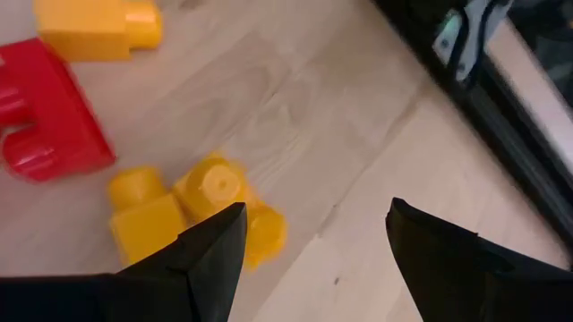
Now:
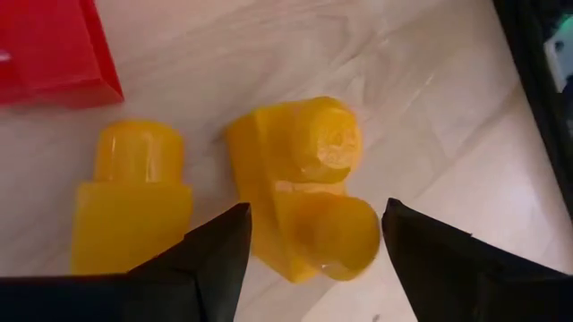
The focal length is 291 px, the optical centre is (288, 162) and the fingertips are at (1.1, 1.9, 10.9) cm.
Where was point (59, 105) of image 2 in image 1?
[77, 172]
